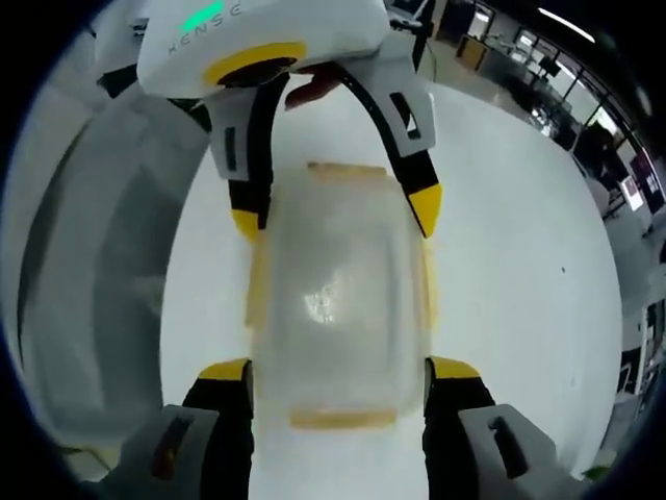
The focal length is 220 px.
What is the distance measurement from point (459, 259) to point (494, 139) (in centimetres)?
34.1

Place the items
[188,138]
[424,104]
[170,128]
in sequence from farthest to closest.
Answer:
1. [188,138]
2. [170,128]
3. [424,104]

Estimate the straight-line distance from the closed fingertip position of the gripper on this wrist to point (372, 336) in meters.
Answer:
0.06

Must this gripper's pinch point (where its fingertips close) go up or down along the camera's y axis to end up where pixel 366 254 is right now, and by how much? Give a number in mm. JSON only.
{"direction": "up", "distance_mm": 56}

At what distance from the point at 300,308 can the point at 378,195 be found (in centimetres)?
12.7

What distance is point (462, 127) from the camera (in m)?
0.32

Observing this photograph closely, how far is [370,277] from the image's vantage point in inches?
7.56

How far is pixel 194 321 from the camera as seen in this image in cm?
18.0

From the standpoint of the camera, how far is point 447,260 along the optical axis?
220mm

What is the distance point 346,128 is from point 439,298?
10.16 inches

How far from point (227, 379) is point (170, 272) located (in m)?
0.18

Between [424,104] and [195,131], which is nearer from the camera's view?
[424,104]

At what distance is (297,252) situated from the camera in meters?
0.19

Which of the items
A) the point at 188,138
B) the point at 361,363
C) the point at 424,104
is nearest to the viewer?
the point at 424,104

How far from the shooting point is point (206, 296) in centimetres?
19.0

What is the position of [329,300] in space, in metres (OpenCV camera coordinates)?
(-0.006, 0.038, 0.183)

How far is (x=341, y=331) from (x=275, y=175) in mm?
190

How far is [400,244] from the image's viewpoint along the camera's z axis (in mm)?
201

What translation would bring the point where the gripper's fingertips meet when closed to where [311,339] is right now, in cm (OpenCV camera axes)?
(-3.2, 1.4, 4.6)

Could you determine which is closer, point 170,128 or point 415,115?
point 415,115

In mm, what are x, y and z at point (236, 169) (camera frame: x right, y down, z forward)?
(-59, -51, 114)

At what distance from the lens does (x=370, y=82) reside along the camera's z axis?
0.07 m

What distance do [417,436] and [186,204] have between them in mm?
370

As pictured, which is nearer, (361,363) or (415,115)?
(415,115)

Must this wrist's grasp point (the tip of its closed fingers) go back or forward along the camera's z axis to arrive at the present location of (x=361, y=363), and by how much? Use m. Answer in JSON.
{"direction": "forward", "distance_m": 0.044}

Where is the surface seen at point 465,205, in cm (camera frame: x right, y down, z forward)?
(17.1, -6.6, 25.0)

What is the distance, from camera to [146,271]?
0.30m
